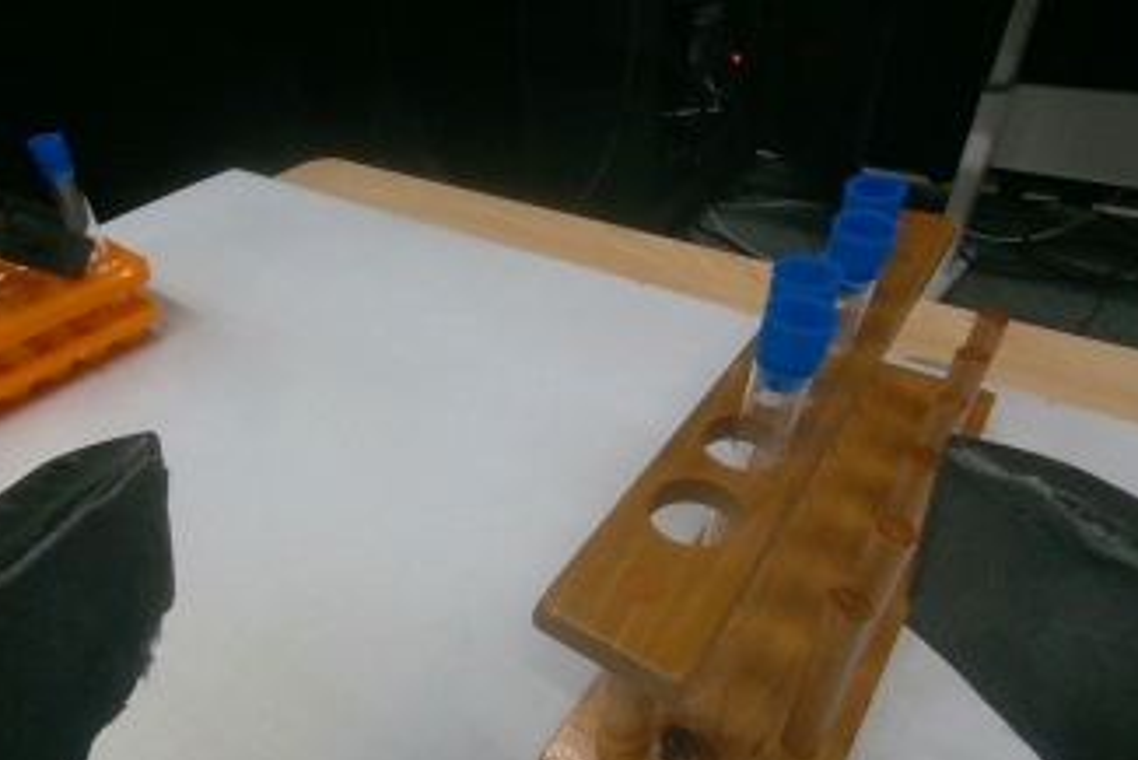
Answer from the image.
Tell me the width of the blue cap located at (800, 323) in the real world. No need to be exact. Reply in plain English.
About 13 millimeters, judging by the image.

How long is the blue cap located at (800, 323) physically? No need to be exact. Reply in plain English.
About 22 millimeters, I think.

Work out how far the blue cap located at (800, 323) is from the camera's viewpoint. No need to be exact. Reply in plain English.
Looks like 180 millimeters.

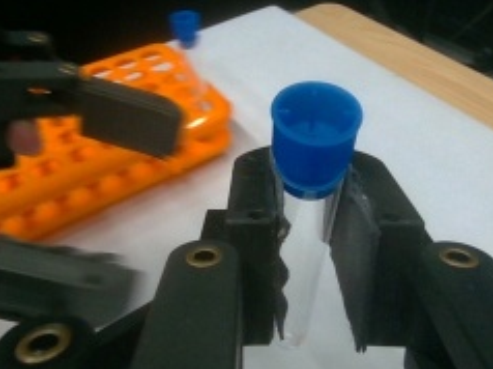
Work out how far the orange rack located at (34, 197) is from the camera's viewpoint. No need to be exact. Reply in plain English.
Looks like 274 millimeters.

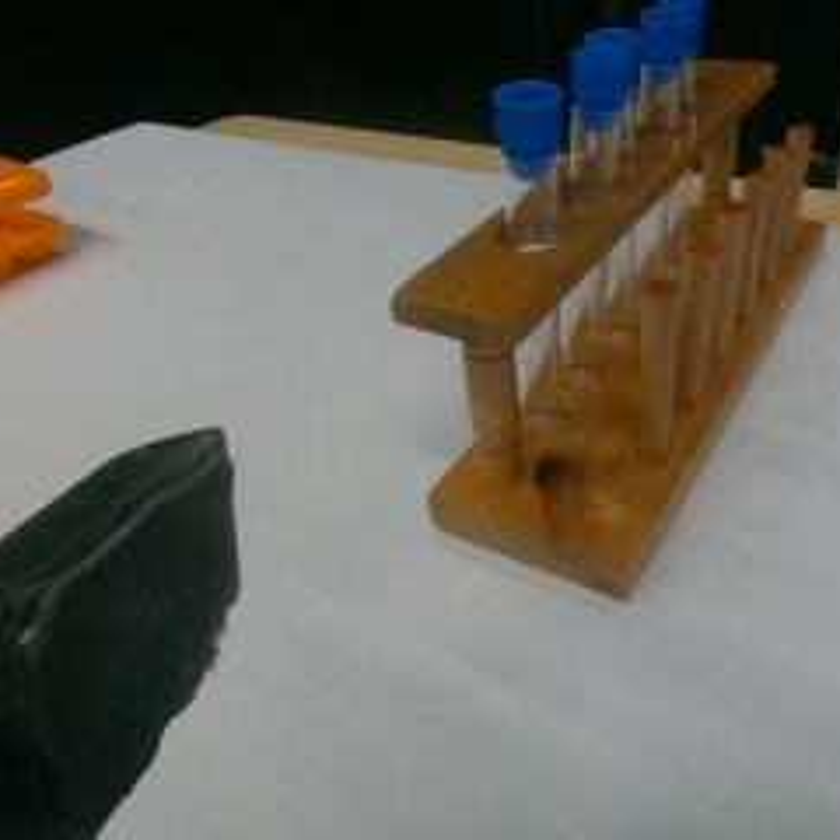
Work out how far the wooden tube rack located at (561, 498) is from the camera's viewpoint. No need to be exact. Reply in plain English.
Looks like 228 millimeters.

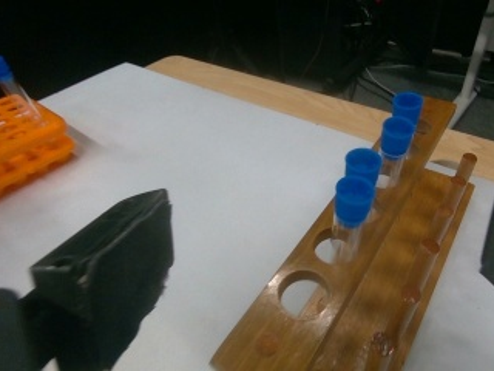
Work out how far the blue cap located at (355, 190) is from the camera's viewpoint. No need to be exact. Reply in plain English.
Looks like 144 millimeters.

